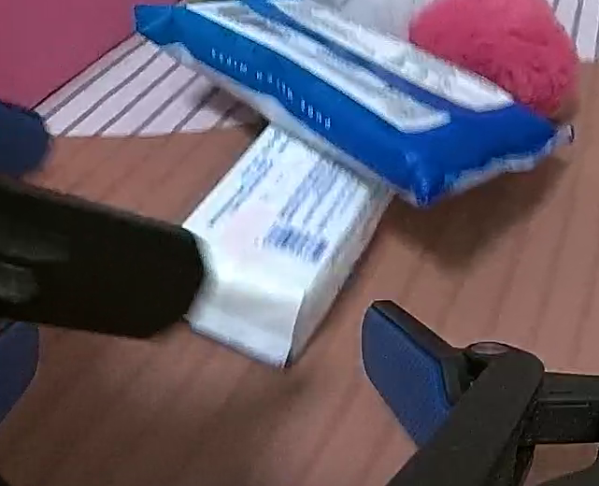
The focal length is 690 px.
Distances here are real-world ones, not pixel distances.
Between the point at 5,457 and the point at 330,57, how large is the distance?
0.466 feet

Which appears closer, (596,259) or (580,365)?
(580,365)

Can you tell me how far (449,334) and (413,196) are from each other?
0.040 metres

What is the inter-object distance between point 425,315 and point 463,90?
67 mm

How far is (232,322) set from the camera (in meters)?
0.172

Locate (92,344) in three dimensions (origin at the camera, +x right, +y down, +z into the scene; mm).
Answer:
(-54, 28, 178)

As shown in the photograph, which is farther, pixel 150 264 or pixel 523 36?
pixel 523 36

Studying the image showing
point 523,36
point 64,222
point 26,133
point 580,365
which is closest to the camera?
point 64,222

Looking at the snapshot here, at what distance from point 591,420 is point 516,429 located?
1.8cm

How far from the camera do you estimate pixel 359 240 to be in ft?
0.618

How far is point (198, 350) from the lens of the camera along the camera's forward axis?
0.581ft

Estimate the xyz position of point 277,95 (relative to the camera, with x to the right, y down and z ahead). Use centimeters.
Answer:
(-0.6, -4.1, 19.5)

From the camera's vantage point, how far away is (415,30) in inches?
9.77

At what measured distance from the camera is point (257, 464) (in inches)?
6.09

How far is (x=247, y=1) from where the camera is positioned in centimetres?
23.1

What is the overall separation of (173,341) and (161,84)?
0.411 ft

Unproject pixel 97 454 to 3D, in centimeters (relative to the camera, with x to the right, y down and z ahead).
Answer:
(-4.6, 5.1, 15.4)

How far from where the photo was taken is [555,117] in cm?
24.7

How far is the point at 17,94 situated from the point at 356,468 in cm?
18.5

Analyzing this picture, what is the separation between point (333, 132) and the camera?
0.183m

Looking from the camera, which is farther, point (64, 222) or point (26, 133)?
point (26, 133)

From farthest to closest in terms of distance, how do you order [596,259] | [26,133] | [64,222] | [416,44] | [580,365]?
[416,44] → [596,259] → [580,365] → [26,133] → [64,222]

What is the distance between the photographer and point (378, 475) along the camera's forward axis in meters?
0.152
